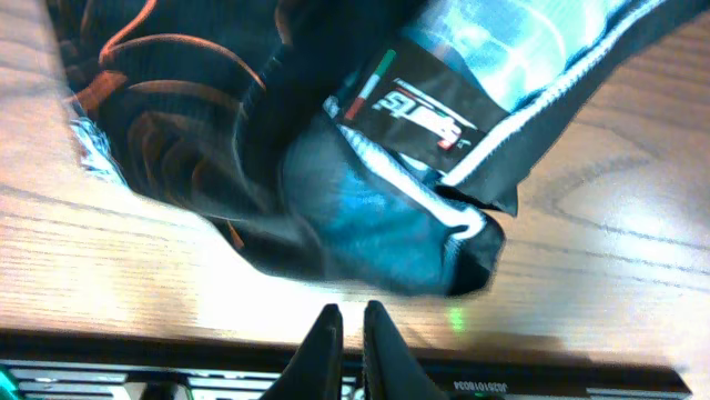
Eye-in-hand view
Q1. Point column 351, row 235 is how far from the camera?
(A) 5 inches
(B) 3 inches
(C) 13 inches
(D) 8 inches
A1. D

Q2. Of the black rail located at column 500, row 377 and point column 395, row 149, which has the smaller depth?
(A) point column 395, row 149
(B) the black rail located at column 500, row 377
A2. A

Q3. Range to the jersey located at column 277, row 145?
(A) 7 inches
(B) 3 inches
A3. A

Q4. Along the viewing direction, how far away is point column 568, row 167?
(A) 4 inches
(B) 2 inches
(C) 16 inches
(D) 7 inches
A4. D

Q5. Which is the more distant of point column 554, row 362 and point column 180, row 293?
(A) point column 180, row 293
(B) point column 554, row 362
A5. B

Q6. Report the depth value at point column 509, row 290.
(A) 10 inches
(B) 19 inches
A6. A

